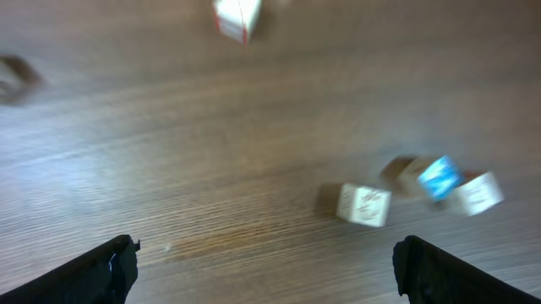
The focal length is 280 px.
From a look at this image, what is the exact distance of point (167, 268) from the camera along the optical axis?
9.31 inches

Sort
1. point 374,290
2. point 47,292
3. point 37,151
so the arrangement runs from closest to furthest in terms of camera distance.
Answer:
1. point 47,292
2. point 37,151
3. point 374,290

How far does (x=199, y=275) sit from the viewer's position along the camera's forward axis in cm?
24.0

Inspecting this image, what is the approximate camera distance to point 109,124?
0.761 ft

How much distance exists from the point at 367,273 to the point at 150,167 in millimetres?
223

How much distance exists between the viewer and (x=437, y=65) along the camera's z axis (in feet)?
0.91

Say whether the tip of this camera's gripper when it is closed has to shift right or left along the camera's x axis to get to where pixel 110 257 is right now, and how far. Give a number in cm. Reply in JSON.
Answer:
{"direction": "left", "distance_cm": 4.6}

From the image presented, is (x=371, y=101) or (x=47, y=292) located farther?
(x=371, y=101)

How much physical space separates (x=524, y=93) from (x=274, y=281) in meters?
0.33

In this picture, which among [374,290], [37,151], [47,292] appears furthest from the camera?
[374,290]

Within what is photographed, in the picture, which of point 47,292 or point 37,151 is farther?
point 37,151

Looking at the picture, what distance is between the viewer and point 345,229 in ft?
0.85

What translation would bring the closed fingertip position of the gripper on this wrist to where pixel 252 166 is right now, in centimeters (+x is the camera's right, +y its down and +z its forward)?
(-1.6, -2.1, 15.3)

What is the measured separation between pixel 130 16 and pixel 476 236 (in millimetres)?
394

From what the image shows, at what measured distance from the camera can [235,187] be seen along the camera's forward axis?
0.25 m

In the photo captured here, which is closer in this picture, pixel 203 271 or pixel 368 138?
pixel 203 271

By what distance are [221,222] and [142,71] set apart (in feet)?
0.49

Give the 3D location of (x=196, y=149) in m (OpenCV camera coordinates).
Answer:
(-0.065, -0.003, 0.242)

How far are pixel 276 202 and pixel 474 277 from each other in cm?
19.3

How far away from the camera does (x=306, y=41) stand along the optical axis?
0.26 metres

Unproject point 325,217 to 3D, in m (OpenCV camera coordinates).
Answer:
(0.051, 0.061, 0.257)

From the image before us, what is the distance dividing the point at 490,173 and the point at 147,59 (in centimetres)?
35.5

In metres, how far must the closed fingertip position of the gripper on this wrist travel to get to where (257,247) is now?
0.16

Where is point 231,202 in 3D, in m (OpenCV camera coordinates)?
(-0.035, 0.044, 0.245)

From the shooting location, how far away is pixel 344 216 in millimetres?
244

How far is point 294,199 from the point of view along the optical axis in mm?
253

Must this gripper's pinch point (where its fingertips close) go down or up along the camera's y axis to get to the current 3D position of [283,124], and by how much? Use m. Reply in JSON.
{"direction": "up", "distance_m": 0.060}
